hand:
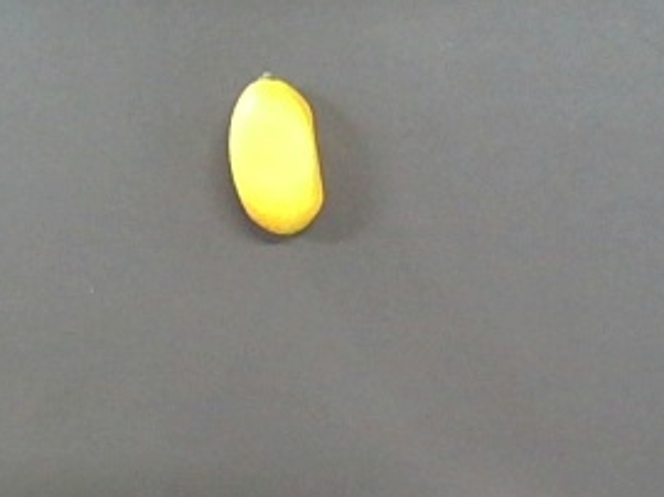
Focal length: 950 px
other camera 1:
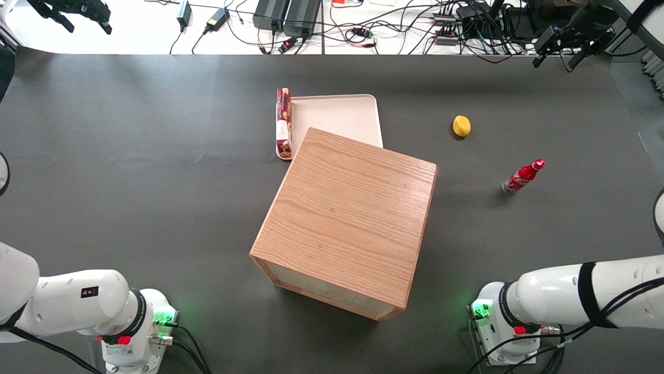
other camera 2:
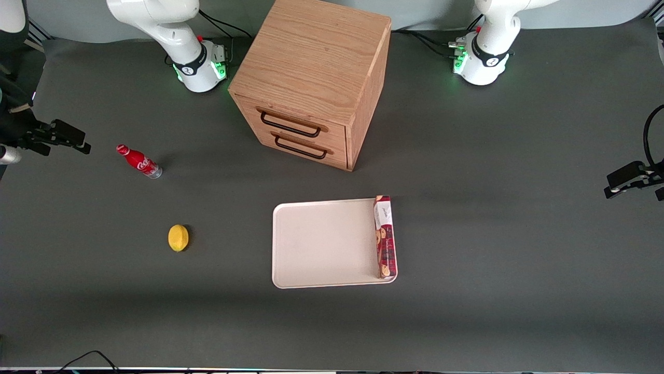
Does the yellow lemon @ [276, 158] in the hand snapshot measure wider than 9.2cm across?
no

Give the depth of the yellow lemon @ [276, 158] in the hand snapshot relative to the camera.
approximately 51.7cm

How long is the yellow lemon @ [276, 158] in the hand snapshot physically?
approximately 8.7cm

